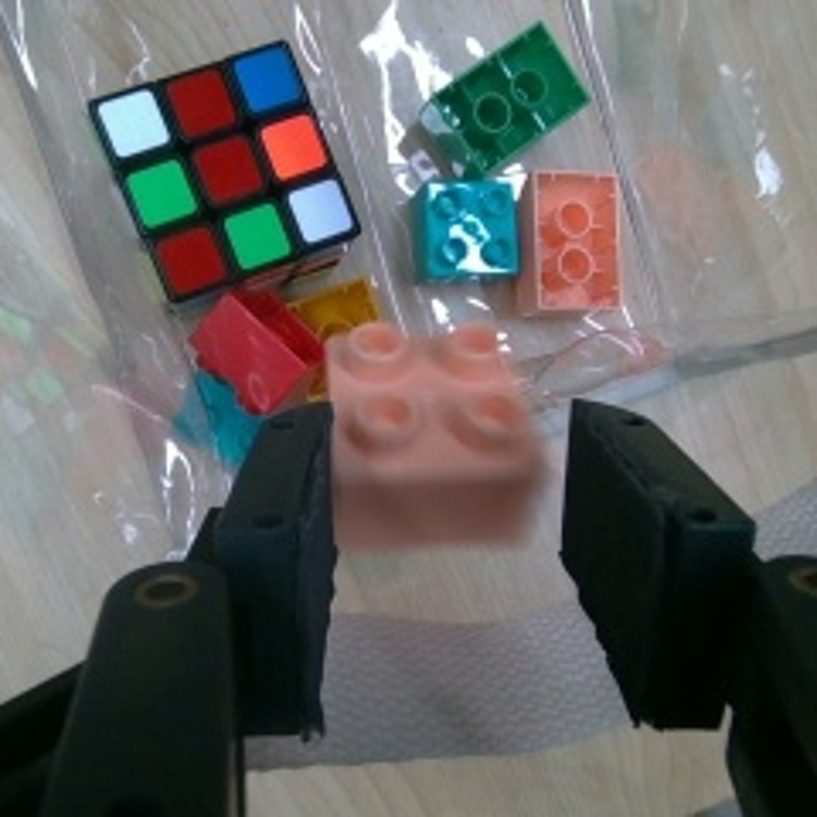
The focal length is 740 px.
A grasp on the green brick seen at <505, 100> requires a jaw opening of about 1.3 inches.
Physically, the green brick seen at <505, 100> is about 2.0 inches in length.
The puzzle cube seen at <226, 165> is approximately 2.1 inches in width.
